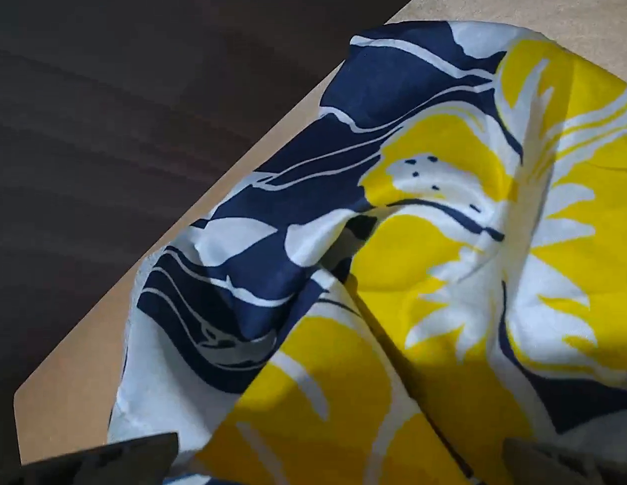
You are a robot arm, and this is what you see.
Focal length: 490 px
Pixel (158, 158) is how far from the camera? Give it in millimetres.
1064 millimeters
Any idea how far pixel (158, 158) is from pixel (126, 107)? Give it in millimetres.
161 millimeters
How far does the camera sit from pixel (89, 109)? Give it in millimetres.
901 millimeters
